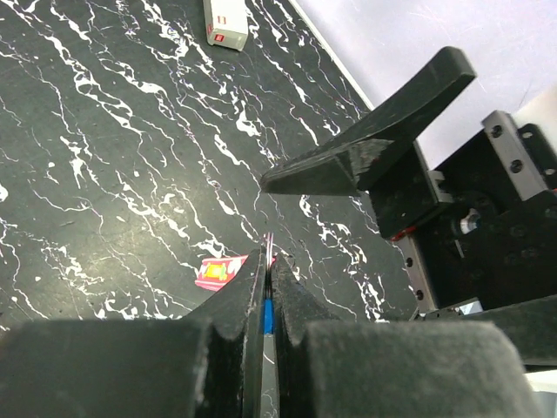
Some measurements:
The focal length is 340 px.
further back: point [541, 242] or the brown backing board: Brown backing board not found
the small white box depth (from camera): 48.7 centimetres
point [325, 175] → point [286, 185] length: 2.4 centimetres
